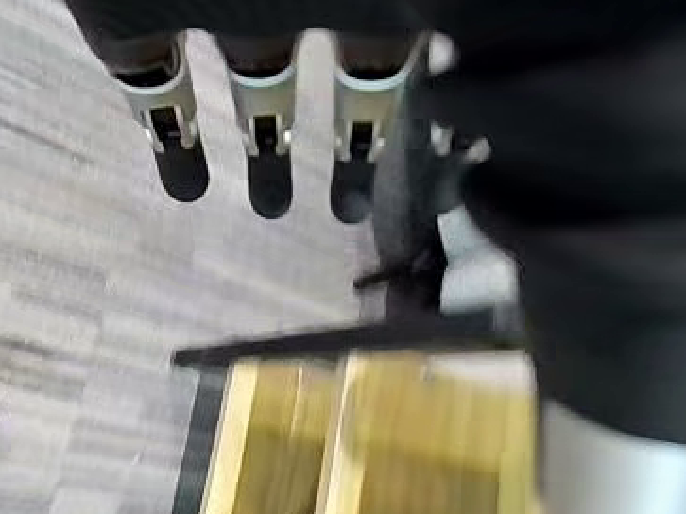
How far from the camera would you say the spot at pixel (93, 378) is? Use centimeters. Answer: Somewhere near 64 cm.
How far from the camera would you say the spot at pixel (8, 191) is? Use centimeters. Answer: Somewhere near 62 cm.
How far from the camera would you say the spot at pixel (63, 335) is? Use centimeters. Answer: Somewhere near 63 cm.
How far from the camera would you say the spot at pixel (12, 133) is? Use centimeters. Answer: Somewhere near 64 cm.
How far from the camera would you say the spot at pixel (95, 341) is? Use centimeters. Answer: Somewhere near 65 cm.
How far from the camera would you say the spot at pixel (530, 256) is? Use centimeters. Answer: Somewhere near 6 cm.
